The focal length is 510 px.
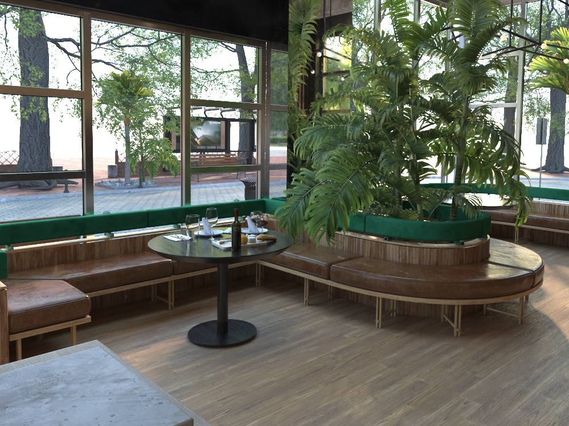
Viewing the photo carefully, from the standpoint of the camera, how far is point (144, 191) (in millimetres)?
5053

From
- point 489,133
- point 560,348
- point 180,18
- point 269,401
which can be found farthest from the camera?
point 180,18

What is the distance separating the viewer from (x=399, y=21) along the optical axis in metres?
5.06

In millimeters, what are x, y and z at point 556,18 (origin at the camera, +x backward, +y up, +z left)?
(-7093, 2923, -4078)

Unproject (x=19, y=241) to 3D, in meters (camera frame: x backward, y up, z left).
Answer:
(-4.22, -0.21, 2.08)

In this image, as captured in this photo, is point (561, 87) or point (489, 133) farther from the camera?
point (561, 87)

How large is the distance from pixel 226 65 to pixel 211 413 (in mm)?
3682

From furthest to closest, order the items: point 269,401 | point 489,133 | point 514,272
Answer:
point 489,133 > point 514,272 > point 269,401

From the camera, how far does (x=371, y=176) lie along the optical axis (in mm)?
4879

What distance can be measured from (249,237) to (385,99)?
2.28 meters

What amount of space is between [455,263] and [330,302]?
1.23 meters

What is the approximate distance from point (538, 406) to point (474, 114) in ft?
9.62

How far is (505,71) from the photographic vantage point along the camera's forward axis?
4873 mm

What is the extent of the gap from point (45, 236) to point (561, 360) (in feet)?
13.4

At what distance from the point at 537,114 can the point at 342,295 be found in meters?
4.78

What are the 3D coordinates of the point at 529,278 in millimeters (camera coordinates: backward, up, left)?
(-4086, -553, -2035)

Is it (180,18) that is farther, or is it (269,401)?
(180,18)

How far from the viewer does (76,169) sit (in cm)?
462

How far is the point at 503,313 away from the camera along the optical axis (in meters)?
4.49

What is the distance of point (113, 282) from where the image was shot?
425 centimetres

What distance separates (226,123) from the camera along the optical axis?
5551 millimetres

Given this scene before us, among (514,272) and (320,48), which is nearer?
(514,272)

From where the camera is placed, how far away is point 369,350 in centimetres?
378
